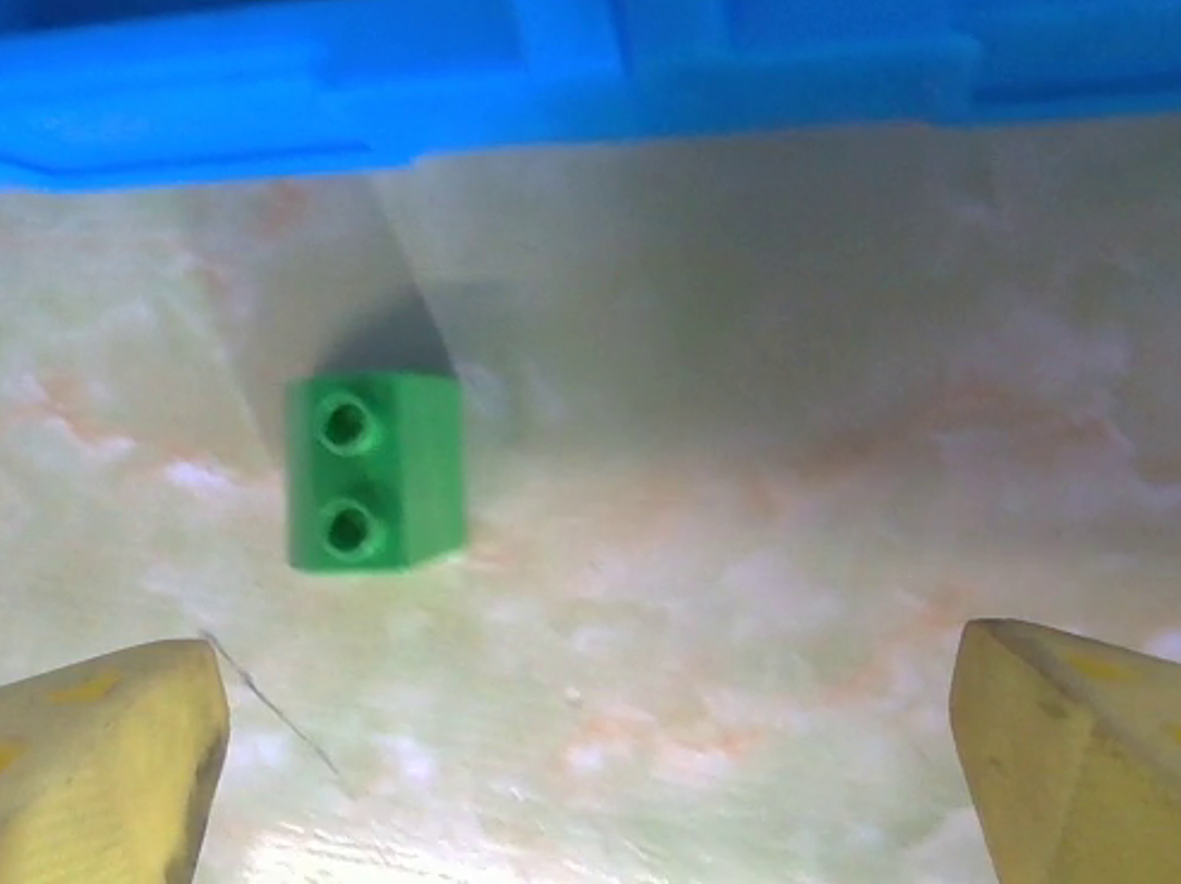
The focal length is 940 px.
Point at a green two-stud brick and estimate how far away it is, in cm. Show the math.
Position in the image: (374, 473)
Edge pixels: (376, 372), (376, 571)
Size in the image = 571 - 372 = 199 px
Real size ≈ 3.0 cm
Depth = focal length * real size / size in the image = 940 * 3.0 / 199 = 14.2 cm
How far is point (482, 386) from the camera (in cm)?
17.2
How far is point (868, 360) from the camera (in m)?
0.16
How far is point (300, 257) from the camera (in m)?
0.18
